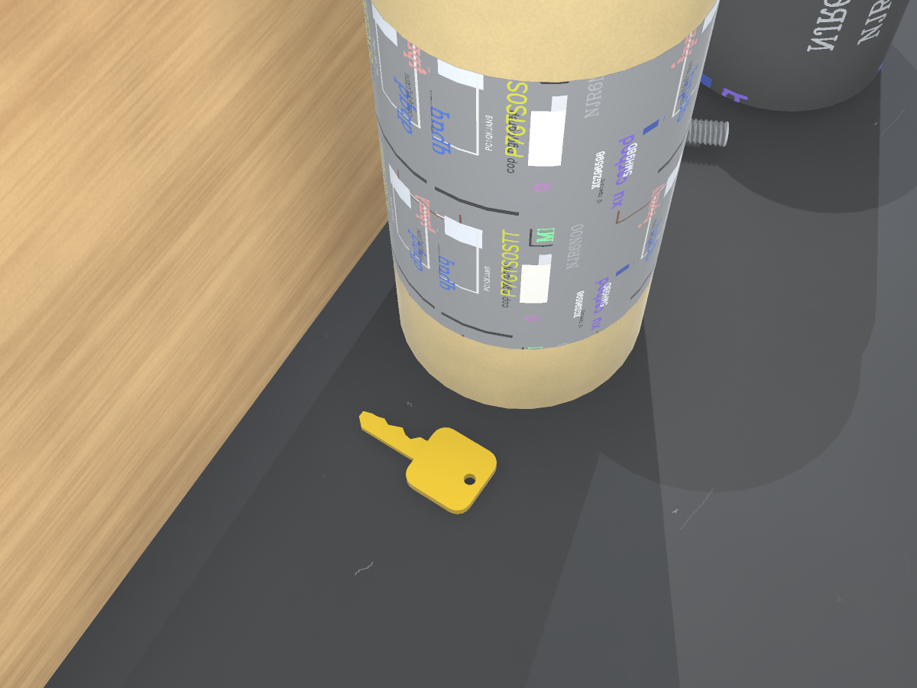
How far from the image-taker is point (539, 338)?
333 millimetres

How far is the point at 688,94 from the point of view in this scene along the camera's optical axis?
0.893 feet

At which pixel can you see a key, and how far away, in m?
[438, 462], 0.360 m

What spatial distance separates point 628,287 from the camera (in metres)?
0.33

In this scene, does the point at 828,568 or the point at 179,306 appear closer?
the point at 179,306

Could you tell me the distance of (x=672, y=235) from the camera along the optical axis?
410 millimetres

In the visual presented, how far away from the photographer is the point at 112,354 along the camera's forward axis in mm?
284

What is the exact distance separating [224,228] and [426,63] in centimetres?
8.9

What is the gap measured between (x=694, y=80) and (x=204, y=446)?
0.19m

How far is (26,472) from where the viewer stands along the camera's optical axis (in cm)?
27.2

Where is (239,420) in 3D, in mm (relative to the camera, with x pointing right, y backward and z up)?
(-74, -372, -26)

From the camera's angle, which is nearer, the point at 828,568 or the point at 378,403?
the point at 828,568

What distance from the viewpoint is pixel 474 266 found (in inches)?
12.06

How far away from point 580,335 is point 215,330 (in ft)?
0.36

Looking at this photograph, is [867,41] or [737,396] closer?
[737,396]

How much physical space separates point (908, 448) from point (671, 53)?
18.5 centimetres

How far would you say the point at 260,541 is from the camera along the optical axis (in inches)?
13.79

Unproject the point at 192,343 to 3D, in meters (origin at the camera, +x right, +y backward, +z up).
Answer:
(-0.078, -0.320, 0.000)
